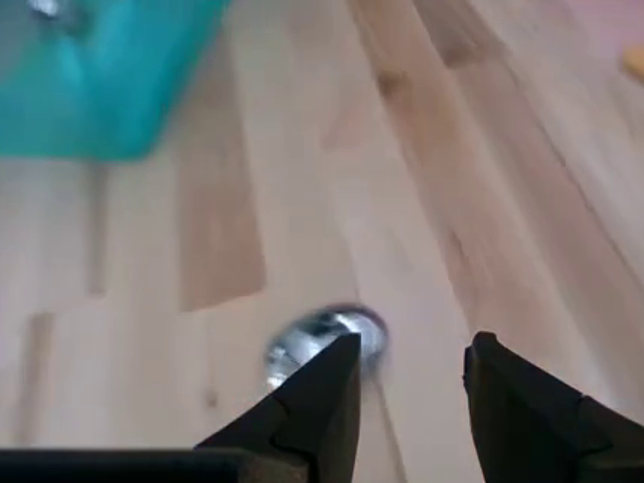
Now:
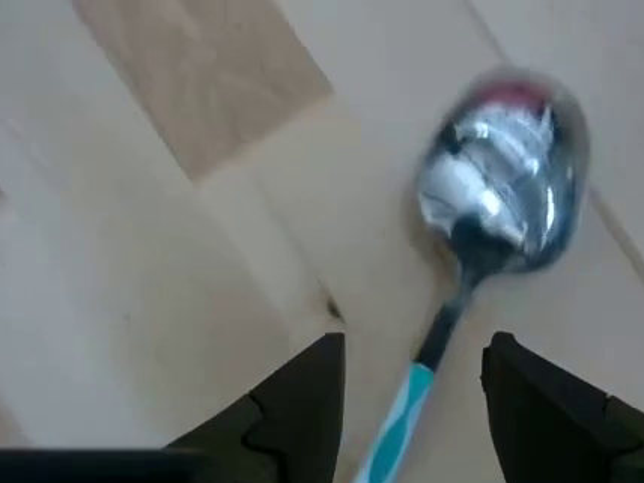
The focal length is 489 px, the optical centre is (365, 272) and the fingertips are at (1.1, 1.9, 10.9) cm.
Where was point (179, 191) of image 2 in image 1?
[174, 316]
